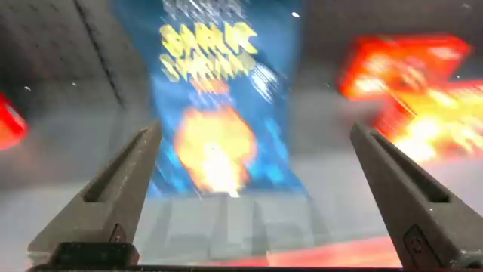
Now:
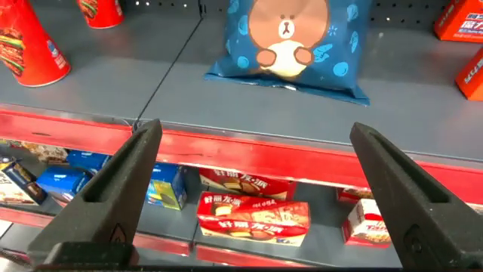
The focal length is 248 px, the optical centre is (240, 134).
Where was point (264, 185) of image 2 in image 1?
hidden
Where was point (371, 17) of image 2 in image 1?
[286, 85]
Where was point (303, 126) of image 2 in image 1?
[253, 238]
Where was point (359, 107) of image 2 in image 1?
[297, 198]
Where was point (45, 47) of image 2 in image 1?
out of view
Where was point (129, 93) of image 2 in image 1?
hidden
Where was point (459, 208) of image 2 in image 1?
on the gripper
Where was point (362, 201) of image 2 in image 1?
hidden
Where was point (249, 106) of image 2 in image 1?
[195, 226]
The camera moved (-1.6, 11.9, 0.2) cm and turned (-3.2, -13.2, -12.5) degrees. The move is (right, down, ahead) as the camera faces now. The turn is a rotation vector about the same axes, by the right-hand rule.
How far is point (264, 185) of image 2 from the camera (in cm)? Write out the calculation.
Same point in image 1: hidden, so can't triangulate
Estimated depth: about 59.1 cm
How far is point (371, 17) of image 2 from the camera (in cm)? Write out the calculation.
Same point in image 1: (286, 85)
Lens distortion: small
With the camera's turn undone = (286, 85) rotated by (3.2, 13.2, 12.5) degrees = (362, 85)
Shift in y = 85 - 17 = 68 px
Pixels from centre = 85 - 134 = -49 px
Depth = (focal length * move down - pixels from centre * move ahead) / shift = (248 * 11.9 - (-49) * 0.2) / 68 = (2951.2 - (-9.8)) / 68 = 2961 / 68 = 43.5 cm
